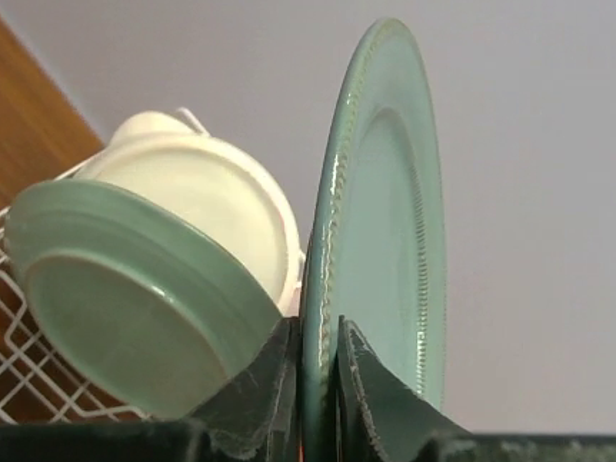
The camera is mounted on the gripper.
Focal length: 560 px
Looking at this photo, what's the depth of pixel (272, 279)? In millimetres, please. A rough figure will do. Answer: 434mm
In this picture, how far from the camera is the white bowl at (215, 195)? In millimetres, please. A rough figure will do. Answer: 423mm
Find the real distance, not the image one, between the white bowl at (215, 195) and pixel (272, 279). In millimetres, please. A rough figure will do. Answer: 77mm
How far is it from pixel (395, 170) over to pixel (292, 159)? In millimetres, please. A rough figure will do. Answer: 335mm
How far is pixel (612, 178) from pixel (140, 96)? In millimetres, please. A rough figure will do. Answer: 441mm
